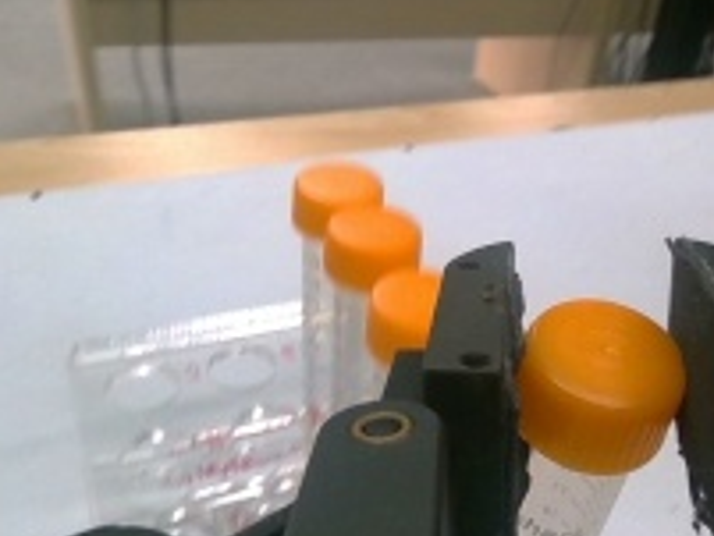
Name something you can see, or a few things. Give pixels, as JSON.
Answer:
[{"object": "clear tube", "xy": [570, 477]}]

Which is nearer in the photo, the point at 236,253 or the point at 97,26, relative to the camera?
the point at 236,253

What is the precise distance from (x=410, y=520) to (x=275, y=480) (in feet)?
0.42

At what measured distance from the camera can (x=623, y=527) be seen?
0.25m

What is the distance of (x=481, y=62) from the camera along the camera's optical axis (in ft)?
8.05

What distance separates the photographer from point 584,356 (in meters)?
0.09

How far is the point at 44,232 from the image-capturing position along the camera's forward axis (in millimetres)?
382

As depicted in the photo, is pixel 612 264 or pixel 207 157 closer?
pixel 612 264

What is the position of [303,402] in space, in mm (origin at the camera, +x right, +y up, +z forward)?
(-12, -34, 198)

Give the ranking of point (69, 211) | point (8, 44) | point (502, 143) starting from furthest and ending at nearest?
point (8, 44), point (502, 143), point (69, 211)

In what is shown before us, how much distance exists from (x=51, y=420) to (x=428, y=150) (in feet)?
0.89

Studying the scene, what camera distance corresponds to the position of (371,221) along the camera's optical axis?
170 millimetres

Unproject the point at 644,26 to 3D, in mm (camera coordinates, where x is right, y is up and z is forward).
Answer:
(711, 603, 1834)

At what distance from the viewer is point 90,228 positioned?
387mm

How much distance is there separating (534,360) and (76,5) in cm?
157.0

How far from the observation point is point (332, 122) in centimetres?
55.1

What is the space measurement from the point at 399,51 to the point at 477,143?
2239mm

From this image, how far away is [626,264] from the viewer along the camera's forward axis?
15.01 inches
